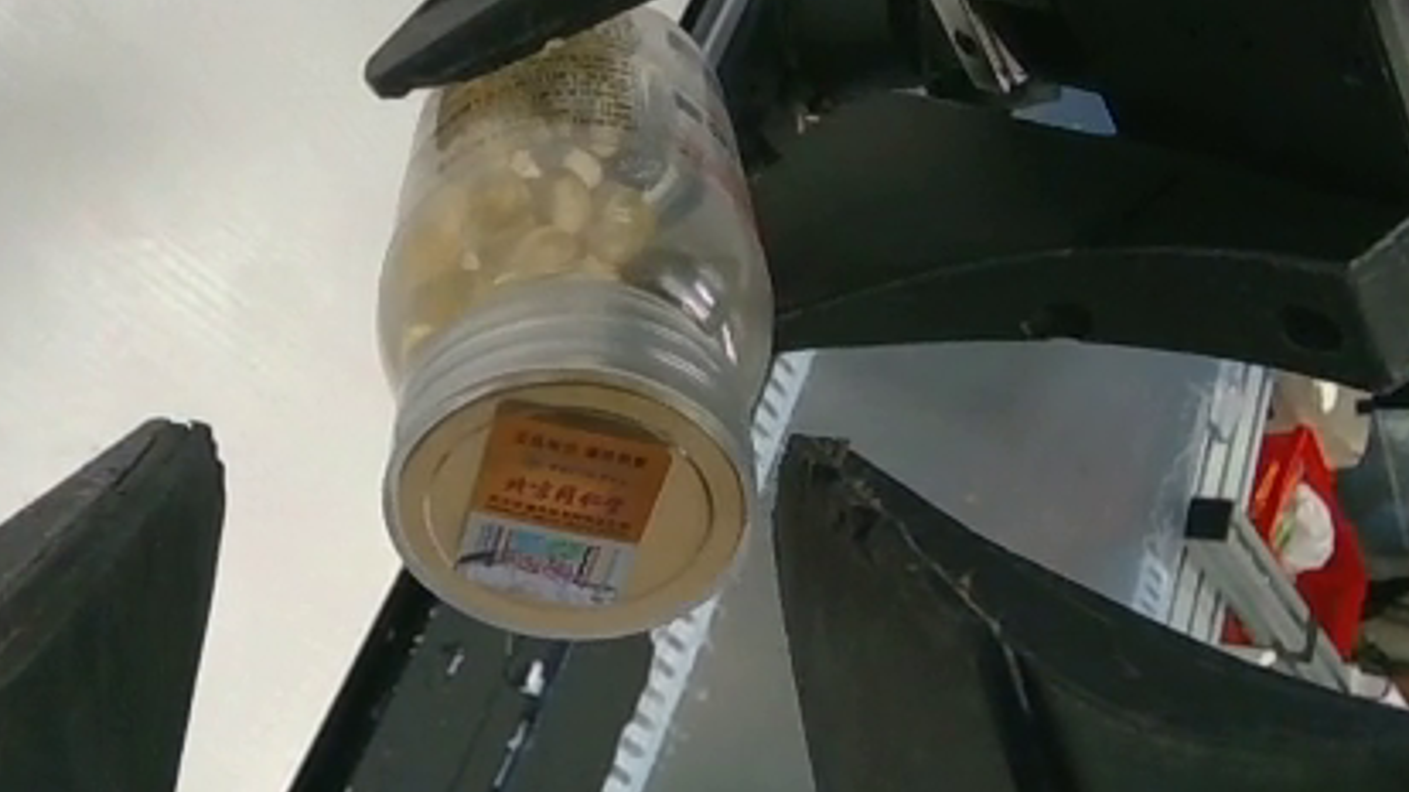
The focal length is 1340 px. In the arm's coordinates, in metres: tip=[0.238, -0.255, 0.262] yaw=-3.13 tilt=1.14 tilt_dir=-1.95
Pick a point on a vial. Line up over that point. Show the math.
Vial: pixel (574, 274)
Spot straight below the gripper: (491, 444)
Offset right in the picture ≈ 0.005 m
Offset up in the picture ≈ 0.018 m
Picture right, in the arm's axes = (cos(yaw), sin(yaw)) = (cos(-3.13), sin(-3.13)) = (-1.000, -0.012)
Picture up, in the arm's axes = (-sin(yaw), cos(yaw)) = (0.012, -1.000)
Move = offset right × picture right + offset up × picture up = 0.005 × (-1.000, -0.012) + 0.018 × (0.012, -1.000) = (-0.005, -0.018) m
Goal = tip + move = (0.238, -0.255) + (-0.005, -0.018) = (0.233, -0.273) m
Length of the move = √((-0.005)² + (-0.018)²) = 0.019 m
Lined up before the move (within 0.02 m)? 0.019 < 0.02, so yes
